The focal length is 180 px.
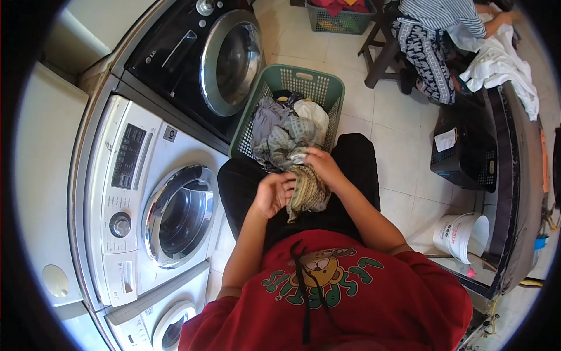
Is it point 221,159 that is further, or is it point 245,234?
point 221,159

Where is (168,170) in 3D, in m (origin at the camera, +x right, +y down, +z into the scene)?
(-0.369, 0.008, 0.451)

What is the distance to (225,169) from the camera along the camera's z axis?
591 millimetres

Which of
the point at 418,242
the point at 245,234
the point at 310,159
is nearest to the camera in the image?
the point at 245,234

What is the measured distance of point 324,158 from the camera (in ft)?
1.280

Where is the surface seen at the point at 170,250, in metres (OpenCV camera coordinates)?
(-0.443, 0.304, 0.498)

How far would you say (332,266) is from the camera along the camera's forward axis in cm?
22.3

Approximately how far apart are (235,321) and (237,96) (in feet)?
2.735

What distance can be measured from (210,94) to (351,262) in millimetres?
638

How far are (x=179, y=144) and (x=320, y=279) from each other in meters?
0.517

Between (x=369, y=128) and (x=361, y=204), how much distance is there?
2.760 feet

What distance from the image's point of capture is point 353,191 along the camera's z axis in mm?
355

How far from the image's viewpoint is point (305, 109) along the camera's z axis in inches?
35.93

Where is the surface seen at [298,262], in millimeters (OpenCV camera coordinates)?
(10, 145, 249)

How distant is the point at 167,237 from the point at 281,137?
64.5cm

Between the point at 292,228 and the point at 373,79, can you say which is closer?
the point at 292,228

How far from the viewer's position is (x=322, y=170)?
0.373m

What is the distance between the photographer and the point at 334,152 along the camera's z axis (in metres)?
0.698

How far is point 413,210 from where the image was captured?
0.975m

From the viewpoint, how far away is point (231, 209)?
53.3 centimetres

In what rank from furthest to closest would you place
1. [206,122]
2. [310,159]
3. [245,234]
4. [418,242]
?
[418,242], [206,122], [310,159], [245,234]

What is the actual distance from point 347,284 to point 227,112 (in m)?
0.748
